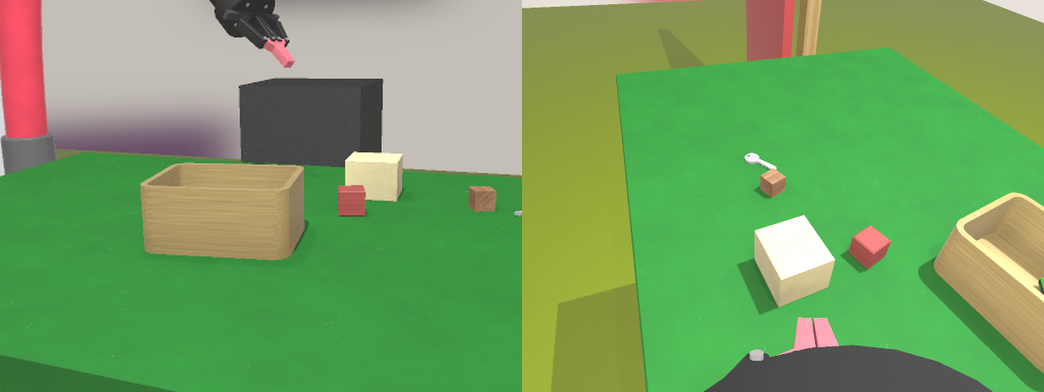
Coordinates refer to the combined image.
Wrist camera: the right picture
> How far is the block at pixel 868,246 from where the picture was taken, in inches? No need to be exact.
14 inches
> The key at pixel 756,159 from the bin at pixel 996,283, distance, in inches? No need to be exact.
12 inches
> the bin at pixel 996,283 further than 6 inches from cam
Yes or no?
yes
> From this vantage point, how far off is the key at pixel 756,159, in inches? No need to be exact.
19 inches
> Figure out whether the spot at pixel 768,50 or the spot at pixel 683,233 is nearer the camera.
the spot at pixel 683,233
